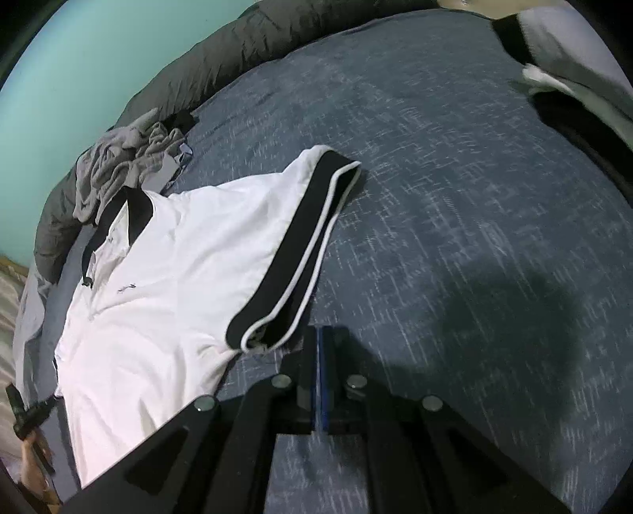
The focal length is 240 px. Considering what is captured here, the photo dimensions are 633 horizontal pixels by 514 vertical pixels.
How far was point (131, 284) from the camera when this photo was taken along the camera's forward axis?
21.9 centimetres

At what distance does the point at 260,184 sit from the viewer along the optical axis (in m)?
0.191

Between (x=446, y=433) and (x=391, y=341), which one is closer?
(x=446, y=433)

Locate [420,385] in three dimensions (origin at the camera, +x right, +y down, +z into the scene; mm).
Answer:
(48, 54, 95)

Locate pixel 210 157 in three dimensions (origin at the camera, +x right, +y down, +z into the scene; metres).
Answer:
(-0.145, -0.154, 0.286)

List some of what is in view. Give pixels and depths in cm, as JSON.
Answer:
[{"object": "shirt", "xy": [178, 257], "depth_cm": 19.5}]

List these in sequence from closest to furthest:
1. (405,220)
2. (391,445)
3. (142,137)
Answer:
(391,445)
(405,220)
(142,137)

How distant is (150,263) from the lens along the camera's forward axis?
214 mm

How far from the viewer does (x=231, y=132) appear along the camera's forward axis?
0.971 ft

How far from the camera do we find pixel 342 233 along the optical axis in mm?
148

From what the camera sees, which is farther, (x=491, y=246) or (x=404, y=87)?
(x=404, y=87)

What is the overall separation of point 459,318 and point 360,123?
0.181 metres

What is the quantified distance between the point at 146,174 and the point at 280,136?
0.910 ft

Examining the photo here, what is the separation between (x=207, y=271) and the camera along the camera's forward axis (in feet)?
0.566

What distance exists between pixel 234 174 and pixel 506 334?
26.5 centimetres

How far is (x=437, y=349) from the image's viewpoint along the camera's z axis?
0.323 ft

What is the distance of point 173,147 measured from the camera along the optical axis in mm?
339

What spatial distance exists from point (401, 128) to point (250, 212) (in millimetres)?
141
